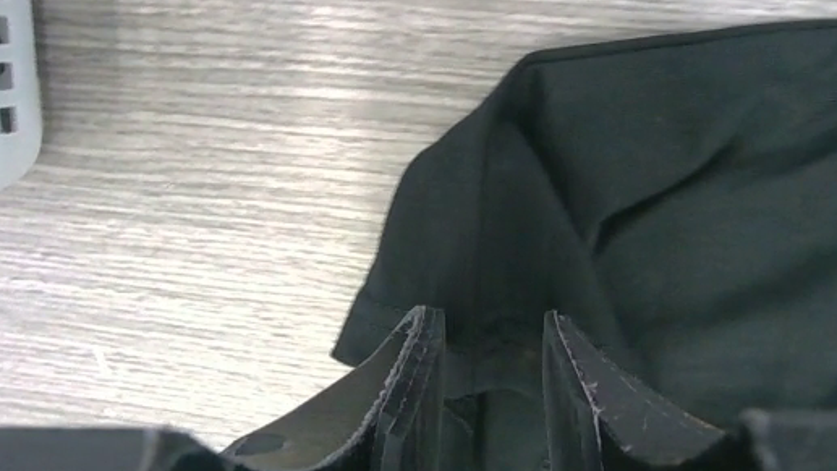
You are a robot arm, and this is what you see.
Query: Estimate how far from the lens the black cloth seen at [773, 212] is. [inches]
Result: 6.1
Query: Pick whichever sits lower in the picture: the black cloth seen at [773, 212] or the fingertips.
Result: the fingertips
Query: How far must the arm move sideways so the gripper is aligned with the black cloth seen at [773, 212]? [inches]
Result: 2.7 right
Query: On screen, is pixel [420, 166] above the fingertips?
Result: yes
